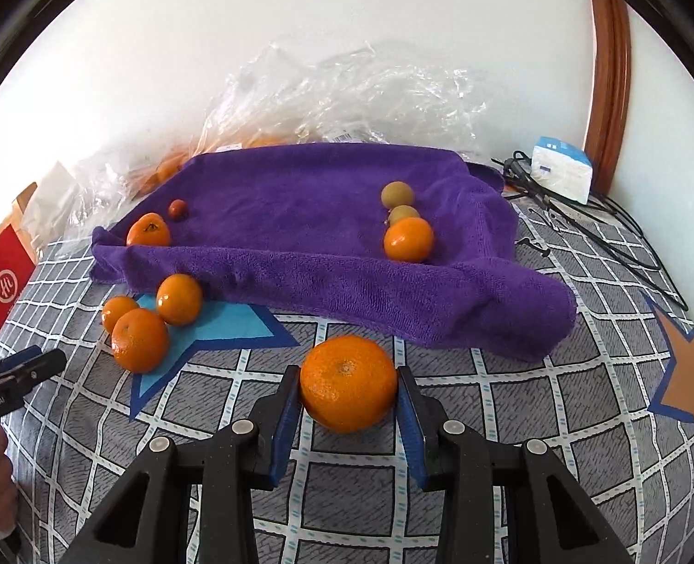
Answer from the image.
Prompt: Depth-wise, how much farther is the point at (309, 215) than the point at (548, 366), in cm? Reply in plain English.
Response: Something like 11.7 cm.

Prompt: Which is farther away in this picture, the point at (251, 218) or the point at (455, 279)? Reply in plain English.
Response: It would be the point at (251, 218).

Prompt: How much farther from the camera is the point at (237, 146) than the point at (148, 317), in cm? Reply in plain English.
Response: 21.1 cm farther.

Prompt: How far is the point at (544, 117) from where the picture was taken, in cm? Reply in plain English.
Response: Around 34.8 cm.

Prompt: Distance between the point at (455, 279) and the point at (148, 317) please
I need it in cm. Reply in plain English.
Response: 17.3 cm

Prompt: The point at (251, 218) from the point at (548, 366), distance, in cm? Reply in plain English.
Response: My estimate is 25.6 cm.

